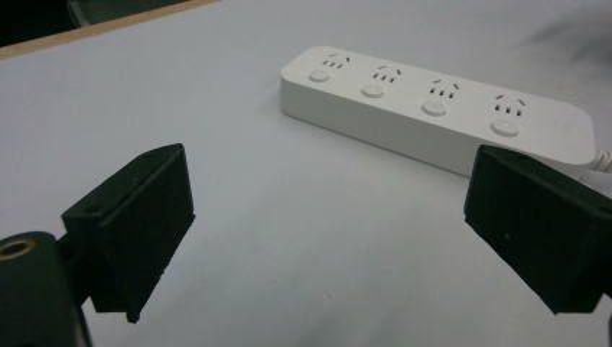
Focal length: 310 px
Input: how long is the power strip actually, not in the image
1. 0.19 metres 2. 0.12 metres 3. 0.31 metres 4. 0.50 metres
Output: 1.
